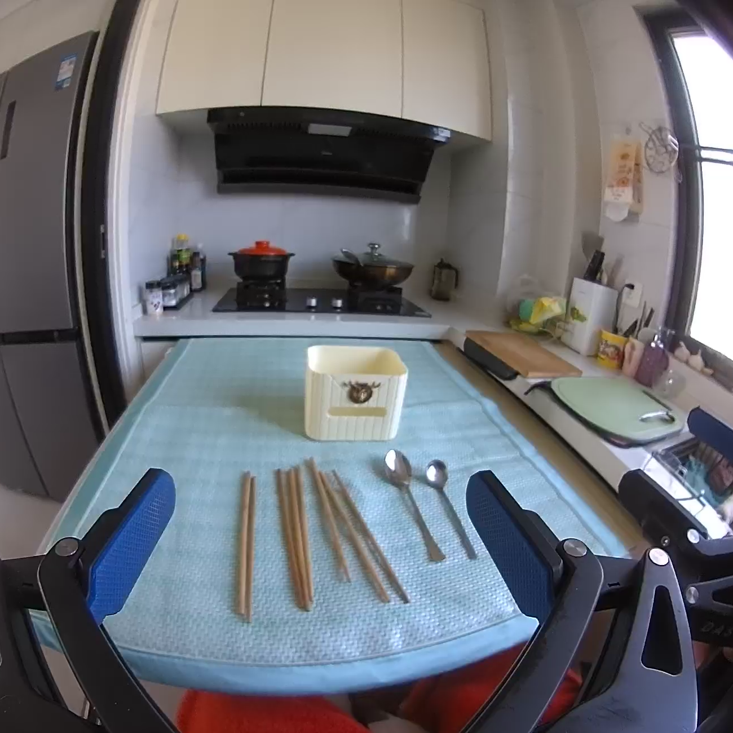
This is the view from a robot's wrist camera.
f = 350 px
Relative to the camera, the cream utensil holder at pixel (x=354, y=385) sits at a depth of 537mm.
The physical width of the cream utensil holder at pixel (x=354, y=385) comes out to 160mm.
